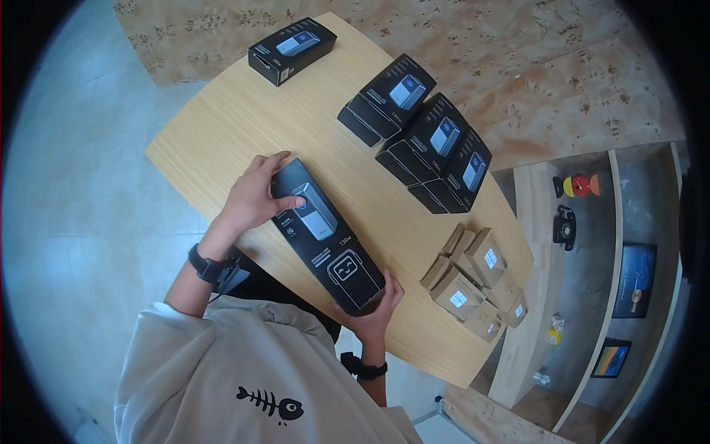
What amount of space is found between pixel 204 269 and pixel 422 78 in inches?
20.84

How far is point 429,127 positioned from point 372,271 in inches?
11.71

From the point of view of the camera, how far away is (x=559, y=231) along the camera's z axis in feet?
2.686

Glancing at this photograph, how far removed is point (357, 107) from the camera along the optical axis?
14.91 inches

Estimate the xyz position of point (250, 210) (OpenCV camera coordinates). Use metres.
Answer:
(-0.138, -0.022, 0.297)

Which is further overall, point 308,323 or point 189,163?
point 308,323

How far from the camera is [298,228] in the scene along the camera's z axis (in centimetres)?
37.2

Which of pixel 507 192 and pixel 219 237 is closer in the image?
pixel 219 237

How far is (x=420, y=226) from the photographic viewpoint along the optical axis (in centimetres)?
52.5

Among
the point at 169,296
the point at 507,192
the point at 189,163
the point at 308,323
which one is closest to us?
the point at 169,296

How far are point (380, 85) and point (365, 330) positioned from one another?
470 mm

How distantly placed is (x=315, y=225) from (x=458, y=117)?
1.265 ft

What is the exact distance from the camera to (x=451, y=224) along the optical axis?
0.565m

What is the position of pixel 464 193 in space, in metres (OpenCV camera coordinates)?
(0.232, -0.066, 0.416)

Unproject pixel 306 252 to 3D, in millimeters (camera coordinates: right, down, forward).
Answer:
(-73, 43, 376)

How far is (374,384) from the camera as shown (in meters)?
0.412

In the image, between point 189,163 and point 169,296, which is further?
point 189,163

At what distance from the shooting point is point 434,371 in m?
0.571

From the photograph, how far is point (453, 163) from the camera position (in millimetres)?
408

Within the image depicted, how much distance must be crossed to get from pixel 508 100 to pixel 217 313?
1640mm

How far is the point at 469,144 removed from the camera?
1.404ft

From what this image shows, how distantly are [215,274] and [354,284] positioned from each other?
0.784 feet

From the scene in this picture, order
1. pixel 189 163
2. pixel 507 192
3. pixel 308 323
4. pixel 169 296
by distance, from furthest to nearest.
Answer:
pixel 507 192 > pixel 308 323 > pixel 189 163 > pixel 169 296
